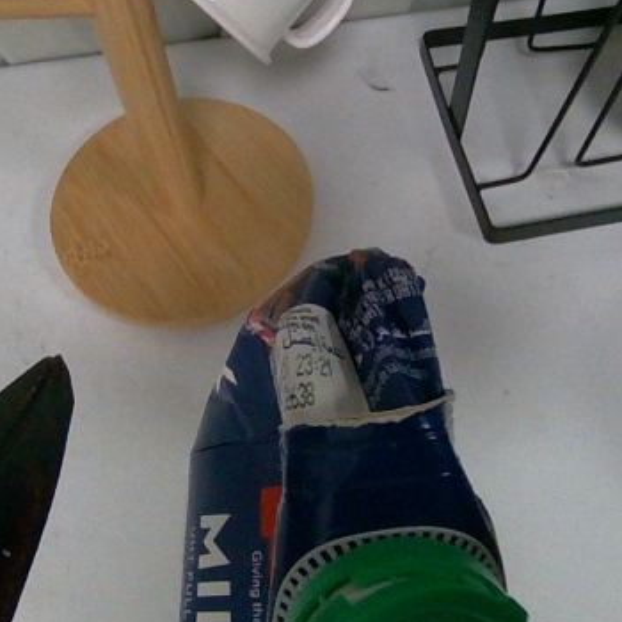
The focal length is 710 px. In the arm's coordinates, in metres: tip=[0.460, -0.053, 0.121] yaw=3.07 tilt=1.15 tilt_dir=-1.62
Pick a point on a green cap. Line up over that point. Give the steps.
Green cap: at (398, 598)
Spot straight below the gripper: (344, 364)
Gap right in the picture: about 0.003 m
Gap up in the picture: about -0.031 m
Picture right, in the arm's axes = (cos(yaw), sin(yaw)) = (cos(3.07), sin(3.07)) = (-0.997, 0.072)
Picture up, in the arm's axes = (-sin(yaw), cos(yaw)) = (-0.072, -0.997)
Move = gap right * picture right + gap up * picture up = 0.003 * (-0.997, 0.072) + (-0.031) * (-0.072, -0.997) = (-0.001, 0.031) m
Target = tip + move = (0.460, -0.053) + (-0.001, 0.031) = (0.459, -0.022) m
Distance to move = sqrt((-0.001)^2 + 0.031^2) = 0.031 m
Lined up already (within 0.02 m)? 0.031 >= 0.02, so no
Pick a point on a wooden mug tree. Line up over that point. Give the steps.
Wooden mug tree: at (178, 212)
Spot straight below the gripper: (344, 364)
Gap right in the picture: about -0.063 m
Gap up in the picture: about 0.149 m
Picture right, in the arm's axes = (cos(yaw), sin(yaw)) = (cos(3.07), sin(3.07)) = (-0.997, 0.072)
Picture up, in the arm's axes = (-sin(yaw), cos(yaw)) = (-0.072, -0.997)
Move = gap right * picture right + gap up * picture up = -0.063 * (-0.997, 0.072) + 0.149 * (-0.072, -0.997) = (0.052, -0.153) m
Target = tip + move = (0.460, -0.053) + (0.052, -0.153) = (0.512, -0.206) m
Distance to move = sqrt(0.052^2 + (-0.153)^2) = 0.162 m
Lined up already (within 0.02 m)? 0.162 >= 0.02, so no
